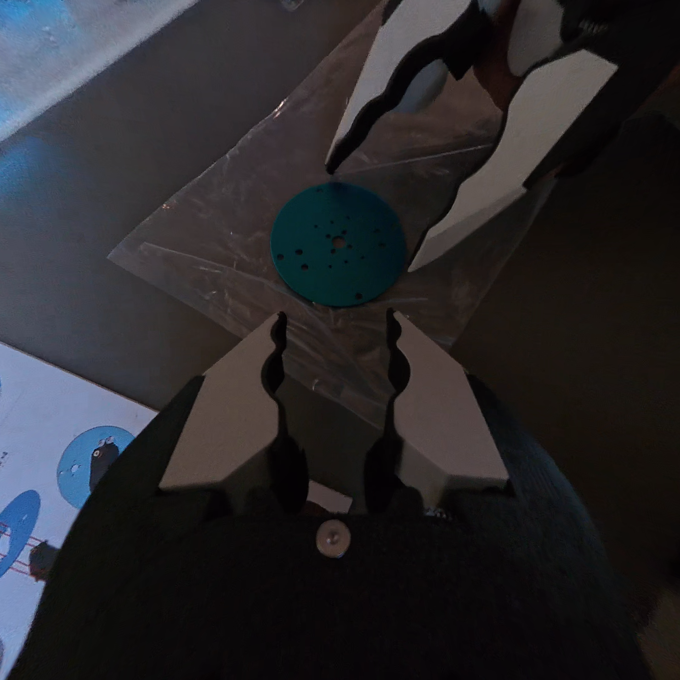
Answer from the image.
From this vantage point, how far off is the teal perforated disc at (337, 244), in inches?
6.7 in

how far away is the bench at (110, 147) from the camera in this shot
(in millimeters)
172 mm

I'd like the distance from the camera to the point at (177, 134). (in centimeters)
17.6 cm

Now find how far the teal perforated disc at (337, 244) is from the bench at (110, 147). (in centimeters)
14.9 cm

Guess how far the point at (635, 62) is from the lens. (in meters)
0.095 m

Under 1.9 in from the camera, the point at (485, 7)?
no

